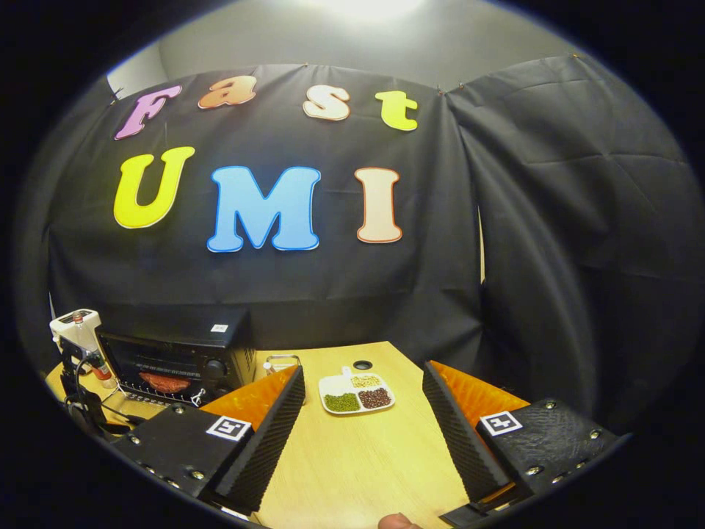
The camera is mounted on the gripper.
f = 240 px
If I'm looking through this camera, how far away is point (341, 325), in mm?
I'd estimate 666 millimetres.
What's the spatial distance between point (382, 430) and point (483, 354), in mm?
620 millimetres or so.
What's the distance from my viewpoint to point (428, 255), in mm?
Somewhere near 744 millimetres.
